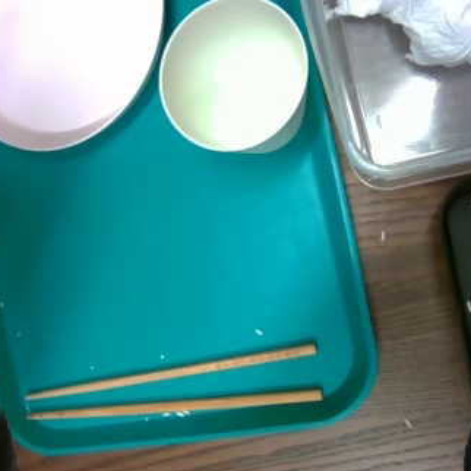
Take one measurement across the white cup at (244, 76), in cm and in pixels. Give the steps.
True span ≈ 7.6 cm
Edge pixels: (160, 76), (307, 76)
Apparent span = 307 − 160 = 147 px
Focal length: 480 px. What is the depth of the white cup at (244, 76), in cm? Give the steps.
Distance = focal length × true span / apparent span = 480 × 7.6 / 147 = 24.8 cm
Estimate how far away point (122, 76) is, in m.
0.339
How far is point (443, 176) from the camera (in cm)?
28.8
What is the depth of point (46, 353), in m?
0.383
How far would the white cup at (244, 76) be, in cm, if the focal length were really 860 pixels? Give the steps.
Distance = focal length × true span / apparent span = 860 × 7.6 / 147 = 44.5 cm
